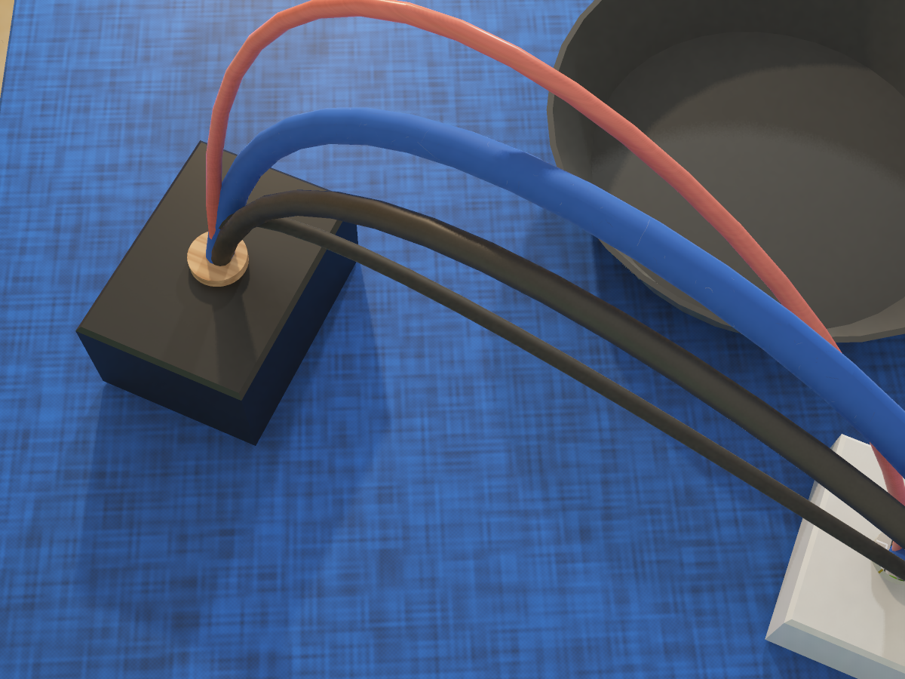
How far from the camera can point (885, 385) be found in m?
0.571

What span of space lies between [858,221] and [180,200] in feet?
1.099

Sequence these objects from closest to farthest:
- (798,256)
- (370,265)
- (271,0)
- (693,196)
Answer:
1. (693,196)
2. (370,265)
3. (798,256)
4. (271,0)

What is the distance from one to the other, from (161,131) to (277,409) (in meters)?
0.172

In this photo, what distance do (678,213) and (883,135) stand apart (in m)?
0.124

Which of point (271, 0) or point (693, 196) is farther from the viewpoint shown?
point (271, 0)

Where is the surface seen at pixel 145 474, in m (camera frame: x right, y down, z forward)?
(-0.138, 0.061, 0.540)

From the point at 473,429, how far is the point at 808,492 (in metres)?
0.155

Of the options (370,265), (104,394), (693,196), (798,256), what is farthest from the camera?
(798,256)

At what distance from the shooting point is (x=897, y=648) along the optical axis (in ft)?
1.578

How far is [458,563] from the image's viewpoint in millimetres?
526

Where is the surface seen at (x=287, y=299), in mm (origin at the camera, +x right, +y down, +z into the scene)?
(-72, -18, 520)

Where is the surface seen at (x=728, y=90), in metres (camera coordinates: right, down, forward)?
(0.148, -0.134, 0.643)

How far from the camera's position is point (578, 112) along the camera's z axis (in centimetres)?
61.2

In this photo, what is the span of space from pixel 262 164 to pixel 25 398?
18.4 centimetres

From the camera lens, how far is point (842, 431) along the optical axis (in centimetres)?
55.9

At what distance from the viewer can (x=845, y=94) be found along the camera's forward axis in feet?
2.113

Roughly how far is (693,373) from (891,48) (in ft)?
1.312

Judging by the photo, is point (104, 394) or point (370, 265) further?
point (104, 394)

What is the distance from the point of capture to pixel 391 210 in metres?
0.378

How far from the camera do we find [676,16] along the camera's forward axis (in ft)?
2.125

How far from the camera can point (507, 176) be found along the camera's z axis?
0.346 meters

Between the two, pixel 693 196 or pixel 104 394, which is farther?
pixel 104 394
